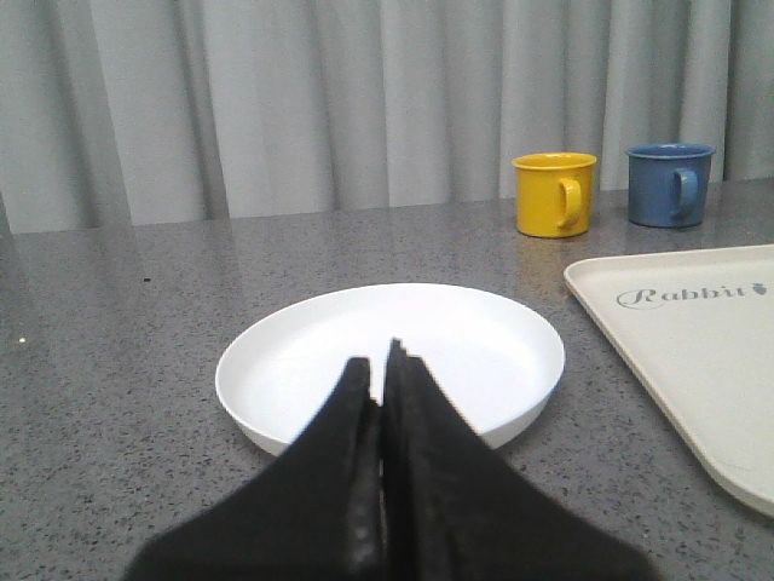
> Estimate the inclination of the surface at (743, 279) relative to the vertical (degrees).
Around 89°.
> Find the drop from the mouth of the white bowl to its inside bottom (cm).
Around 2 cm.
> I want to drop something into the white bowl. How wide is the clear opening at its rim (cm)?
Around 17 cm.
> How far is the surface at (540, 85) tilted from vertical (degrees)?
Around 1°.
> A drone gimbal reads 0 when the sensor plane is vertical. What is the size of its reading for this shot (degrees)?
Around 21°.
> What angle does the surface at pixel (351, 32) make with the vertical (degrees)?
Around 1°.
